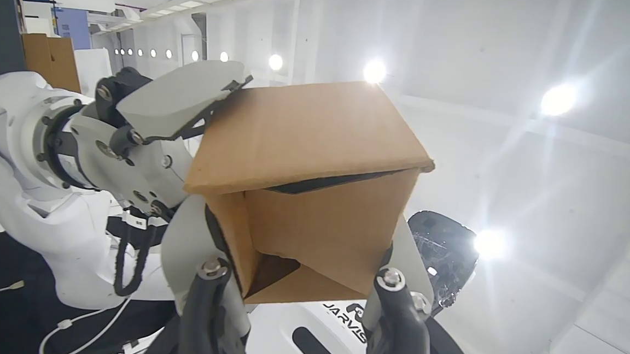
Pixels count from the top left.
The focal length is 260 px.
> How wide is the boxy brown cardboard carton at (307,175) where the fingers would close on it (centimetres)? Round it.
About 7 cm.
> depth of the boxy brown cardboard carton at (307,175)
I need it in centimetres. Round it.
About 8 cm.
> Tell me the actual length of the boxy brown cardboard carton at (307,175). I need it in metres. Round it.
About 0.10 m.
